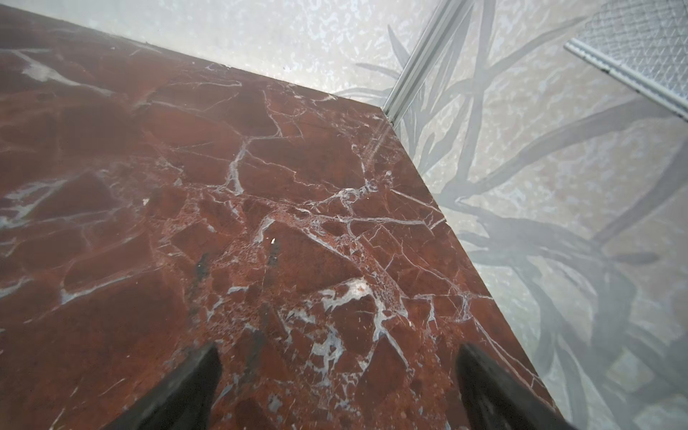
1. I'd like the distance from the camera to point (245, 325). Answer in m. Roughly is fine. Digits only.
0.17
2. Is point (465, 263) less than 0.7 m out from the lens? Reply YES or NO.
YES
